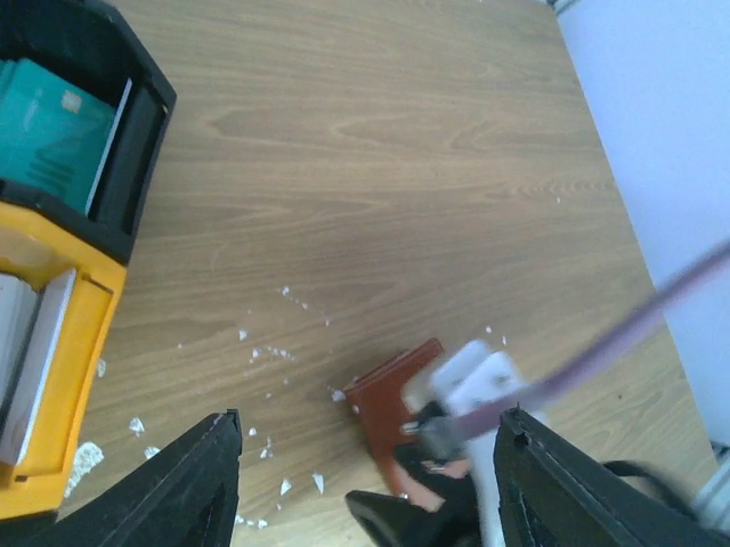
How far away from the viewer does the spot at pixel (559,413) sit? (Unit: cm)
45.0 cm
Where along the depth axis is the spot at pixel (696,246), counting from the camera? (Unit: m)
0.609 m
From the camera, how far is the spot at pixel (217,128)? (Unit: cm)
32.9 cm
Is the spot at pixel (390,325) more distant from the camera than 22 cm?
yep
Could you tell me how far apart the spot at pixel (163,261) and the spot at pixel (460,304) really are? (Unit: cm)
25.5 cm
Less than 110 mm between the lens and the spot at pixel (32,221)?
nope
